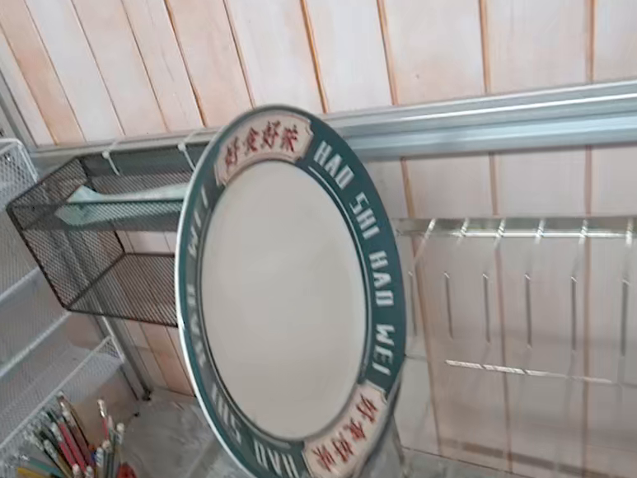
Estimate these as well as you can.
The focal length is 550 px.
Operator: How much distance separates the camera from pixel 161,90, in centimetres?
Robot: It's roughly 58.1 cm from the lens.
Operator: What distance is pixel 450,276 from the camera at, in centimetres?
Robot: Its depth is about 55.1 cm.
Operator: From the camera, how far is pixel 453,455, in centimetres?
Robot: 63.5 cm from the camera.
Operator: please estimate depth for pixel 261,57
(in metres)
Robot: Pixel 261,57 sits about 0.520 m away.
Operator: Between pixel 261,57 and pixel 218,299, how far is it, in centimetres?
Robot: Straight line: 30.6 cm.
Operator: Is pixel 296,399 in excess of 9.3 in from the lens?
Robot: yes
